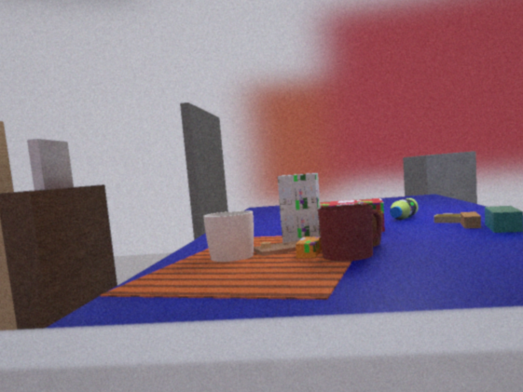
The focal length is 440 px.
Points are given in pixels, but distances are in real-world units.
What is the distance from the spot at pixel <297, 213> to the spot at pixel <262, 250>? 6 inches
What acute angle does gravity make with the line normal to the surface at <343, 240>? 87°
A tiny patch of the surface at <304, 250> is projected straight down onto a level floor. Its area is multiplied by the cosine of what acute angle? 90°
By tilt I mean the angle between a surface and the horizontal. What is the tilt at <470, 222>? 89°
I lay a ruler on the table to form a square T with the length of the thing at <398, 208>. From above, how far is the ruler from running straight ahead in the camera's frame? 54°
